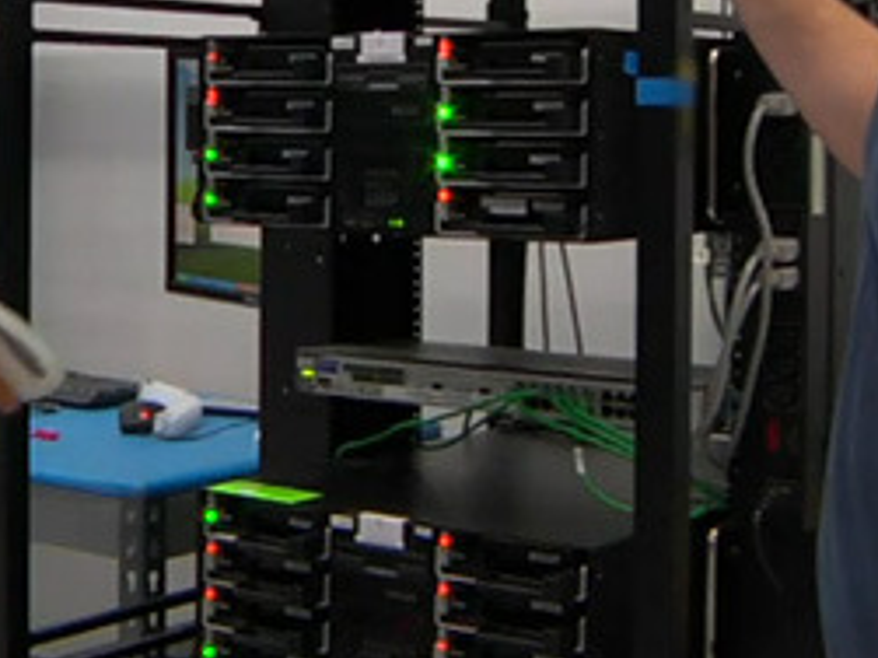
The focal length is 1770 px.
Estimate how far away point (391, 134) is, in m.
1.98
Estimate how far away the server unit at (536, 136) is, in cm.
185.5
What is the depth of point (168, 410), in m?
2.69
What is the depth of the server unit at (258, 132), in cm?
207.0
